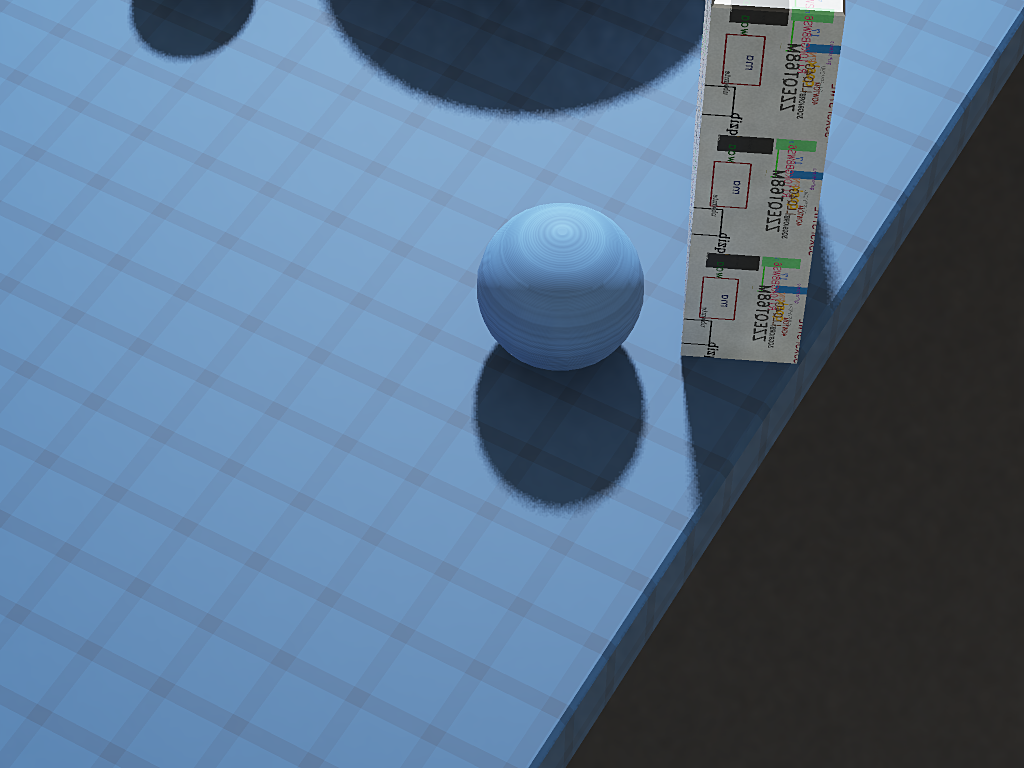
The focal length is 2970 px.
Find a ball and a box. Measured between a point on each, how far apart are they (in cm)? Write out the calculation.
Ball: pixel (560, 286), depth ~ 91.0 cm
Box: pixel (758, 174), depth ~ 88.2 cm
Offset across the image ~ 6.7 cm
Depth offset = 91.0 - 88.2 = 2.8 cm
Straight-line distance = sqrt(offset across the image**2 + depth offset**2) = sqrt(6.7**2 + 2.8**2) = 7.3 cm
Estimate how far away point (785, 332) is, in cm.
93.9
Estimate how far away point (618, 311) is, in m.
0.918
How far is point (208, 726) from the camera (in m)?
0.867
